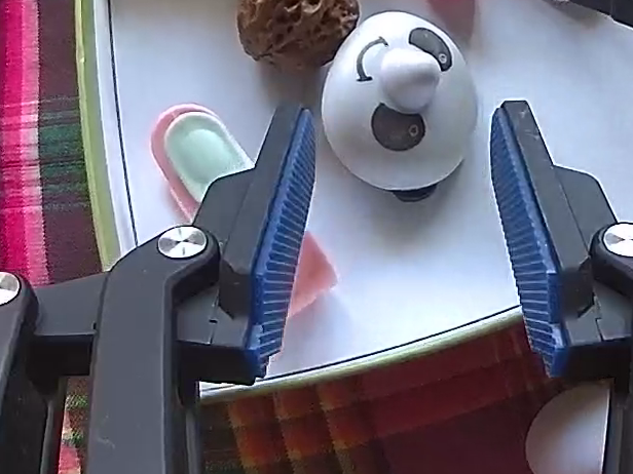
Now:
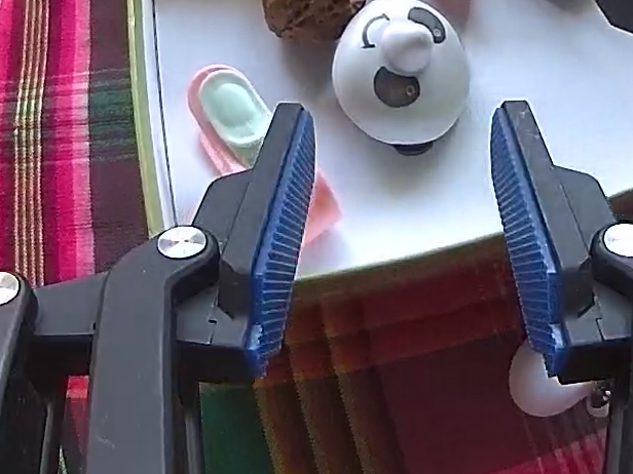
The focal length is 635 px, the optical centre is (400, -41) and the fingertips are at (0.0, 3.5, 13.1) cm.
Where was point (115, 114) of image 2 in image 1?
[68, 153]
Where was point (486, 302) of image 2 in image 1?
[499, 364]
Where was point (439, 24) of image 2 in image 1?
[444, 46]
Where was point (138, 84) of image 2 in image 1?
[89, 116]
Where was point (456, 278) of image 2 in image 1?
[465, 349]
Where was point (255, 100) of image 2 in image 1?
[230, 146]
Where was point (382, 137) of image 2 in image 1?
[380, 183]
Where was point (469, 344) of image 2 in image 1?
[481, 411]
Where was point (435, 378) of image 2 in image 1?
[444, 449]
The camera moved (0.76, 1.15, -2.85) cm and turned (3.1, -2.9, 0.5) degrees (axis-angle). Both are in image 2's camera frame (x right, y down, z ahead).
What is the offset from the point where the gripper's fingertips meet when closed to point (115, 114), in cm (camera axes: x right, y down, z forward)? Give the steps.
Same point in image 1: (68, 153)
Lens distortion: too large to triangulate
Estimated depth ≈ 16.6 cm
Right of the camera ≈ -8.2 cm
Down from the camera ≈ 4.5 cm
From the fingertips = (right, down, depth) − fingertips = (-8.2, 4.5, 16.6) − (0.0, 3.5, 13.1) = (-8.2, 1.0, 3.5) cm
If I closed now, would that point be between the fingertips? no
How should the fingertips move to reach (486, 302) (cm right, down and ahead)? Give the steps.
Same point in image 1: (499, 364)
Lens distortion: too large to triangulate
Estimated depth ≈ 14.7 cm
Right of the camera ≈ 2.3 cm
Down from the camera ≈ 8.9 cm
From the fingertips = (right, down, depth) − fingertips = (2.3, 8.9, 14.7) − (0.0, 3.5, 13.1) = (2.3, 5.4, 1.6) cm
If I closed now, would that point be between the fingertips? no
